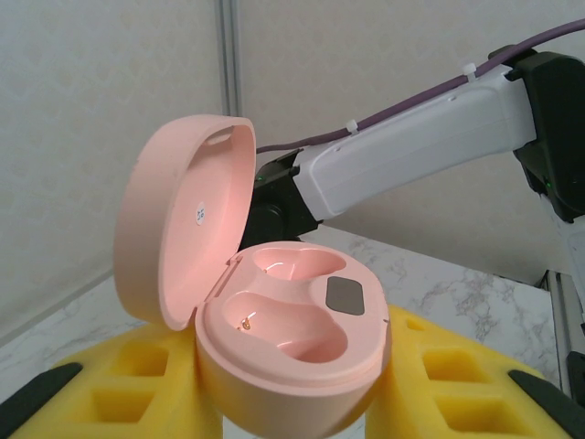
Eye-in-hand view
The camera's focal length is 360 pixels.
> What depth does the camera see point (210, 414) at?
72 mm
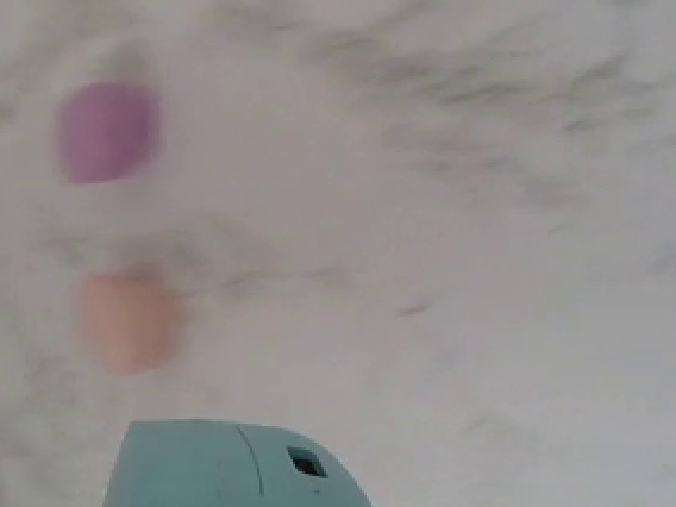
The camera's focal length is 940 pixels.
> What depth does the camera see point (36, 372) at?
557 mm
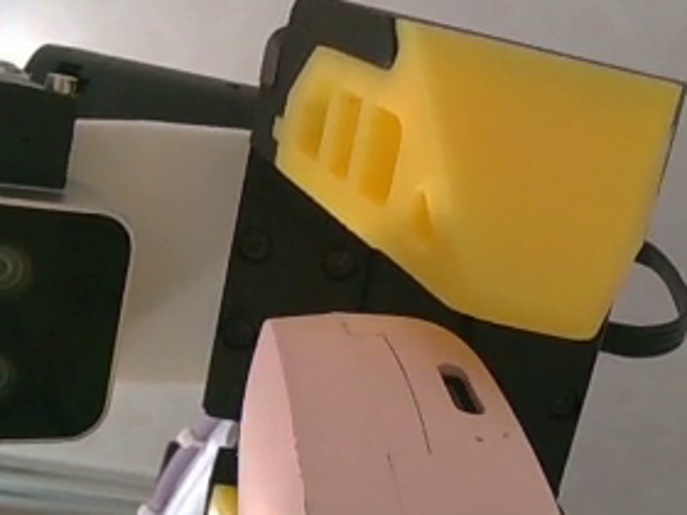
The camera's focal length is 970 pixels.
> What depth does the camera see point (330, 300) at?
187 mm
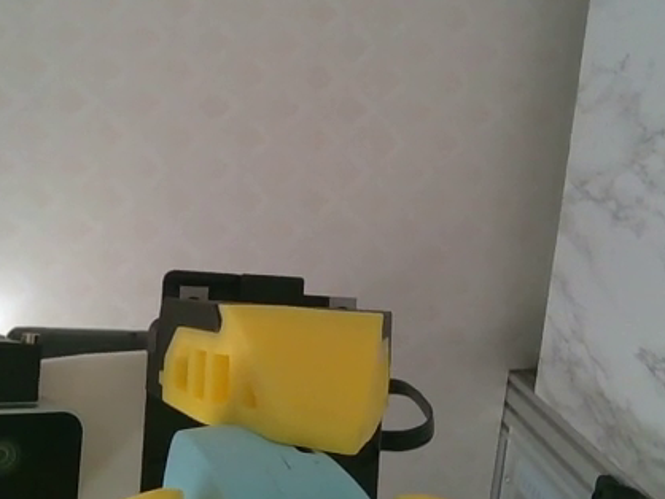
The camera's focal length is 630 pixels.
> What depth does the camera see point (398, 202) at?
735 mm
